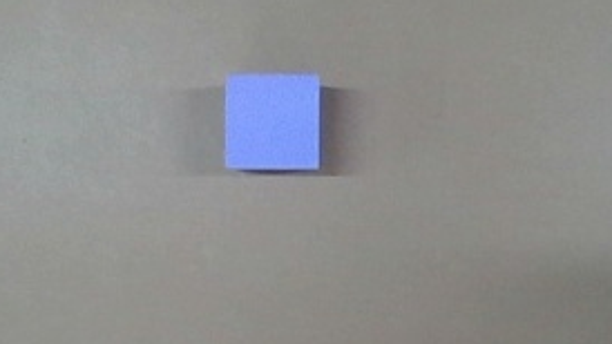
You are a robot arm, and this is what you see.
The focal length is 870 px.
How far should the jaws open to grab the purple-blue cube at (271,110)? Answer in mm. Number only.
59
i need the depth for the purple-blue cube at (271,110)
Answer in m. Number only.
0.556
